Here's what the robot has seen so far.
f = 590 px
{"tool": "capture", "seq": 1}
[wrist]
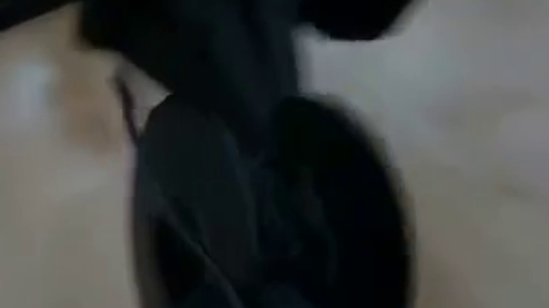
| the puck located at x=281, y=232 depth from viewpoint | 123 mm |
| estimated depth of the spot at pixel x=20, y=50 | 449 mm |
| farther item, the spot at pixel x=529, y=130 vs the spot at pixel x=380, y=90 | the spot at pixel x=380, y=90 |
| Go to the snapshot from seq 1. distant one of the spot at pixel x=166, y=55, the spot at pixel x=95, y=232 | the spot at pixel x=95, y=232 |
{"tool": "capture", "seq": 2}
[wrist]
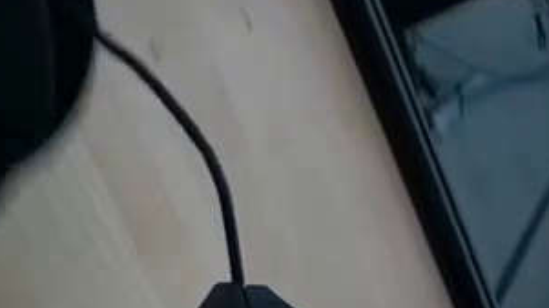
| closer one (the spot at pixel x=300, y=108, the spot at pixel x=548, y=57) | the spot at pixel x=300, y=108 |
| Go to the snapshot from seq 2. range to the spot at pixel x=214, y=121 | 257 mm |
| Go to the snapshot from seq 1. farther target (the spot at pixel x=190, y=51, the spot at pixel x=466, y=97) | the spot at pixel x=466, y=97 |
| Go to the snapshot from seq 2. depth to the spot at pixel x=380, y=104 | 387 mm |
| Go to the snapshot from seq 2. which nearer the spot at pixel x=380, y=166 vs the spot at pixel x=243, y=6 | the spot at pixel x=243, y=6 |
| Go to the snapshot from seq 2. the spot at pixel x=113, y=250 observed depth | 197 mm |
